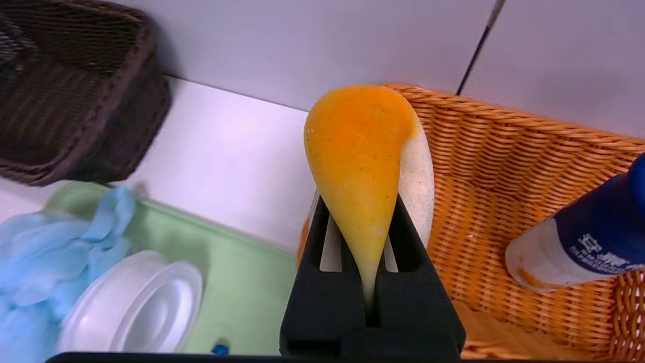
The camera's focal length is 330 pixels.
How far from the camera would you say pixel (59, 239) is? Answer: Depth: 10.4 in.
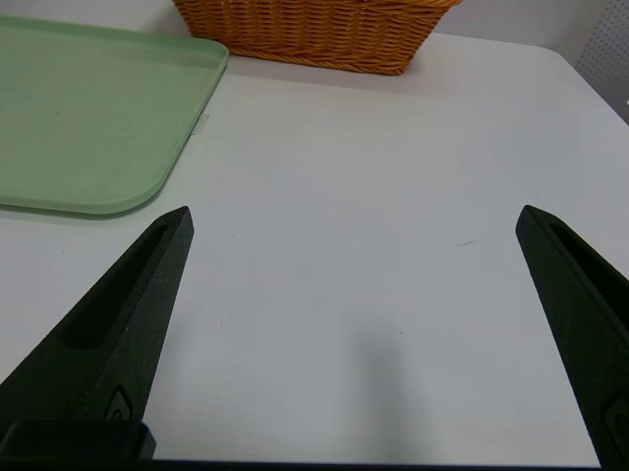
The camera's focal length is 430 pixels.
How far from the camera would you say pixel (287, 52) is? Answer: Depth: 17.4 in.
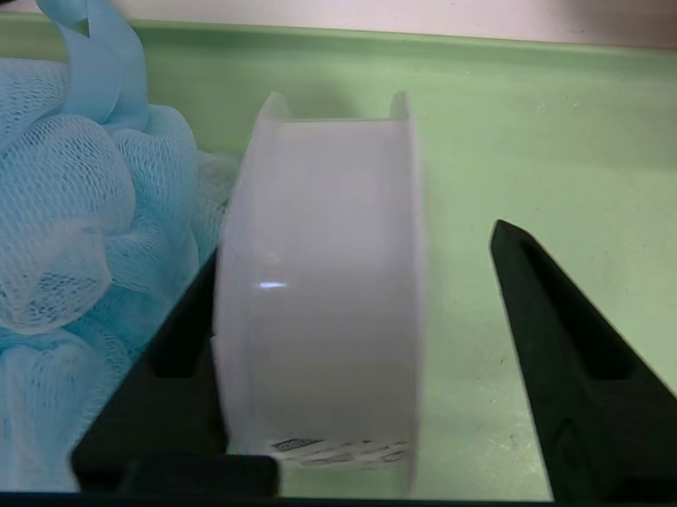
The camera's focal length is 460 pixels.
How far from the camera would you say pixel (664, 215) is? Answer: Depth: 7.6 in.
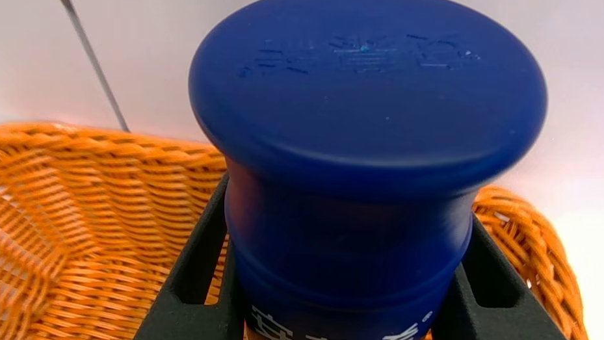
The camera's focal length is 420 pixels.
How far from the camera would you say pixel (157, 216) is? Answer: Depth: 9.4 in.
